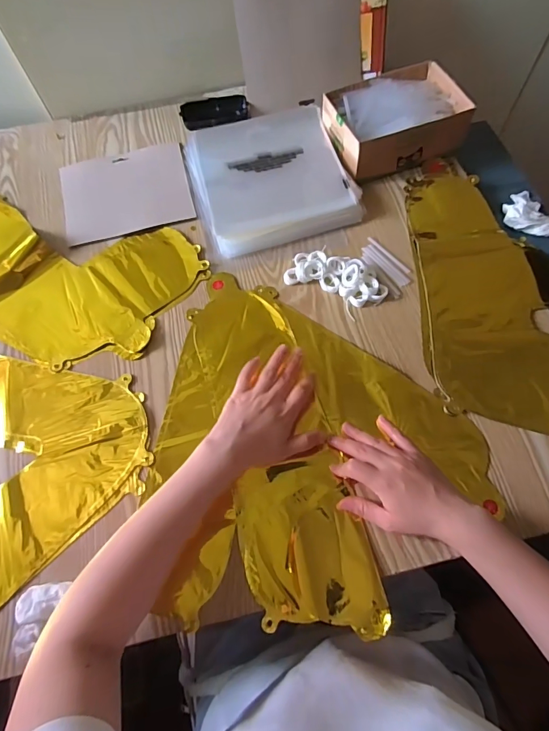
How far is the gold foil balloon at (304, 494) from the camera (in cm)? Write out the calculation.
Edge pixels: (267, 286), (267, 631)
Real size: about 39.3 cm
Size in the image = 631 - 286 = 345 px
Focal length: about 410 px
Distance from the camera = focal length * real size / size in the image = 410 * 39.3 / 345 = 46.7 cm
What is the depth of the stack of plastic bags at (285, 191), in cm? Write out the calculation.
Edge pixels: (202, 215), (350, 176)
Real size: about 23.0 cm
Size in the image = sqrt((350 - 202)^2 + (215 - 176)^2) = 153 px
Distance from the camera = focal length * real size / size in the image = 410 * 23.0 / 153 = 61.6 cm
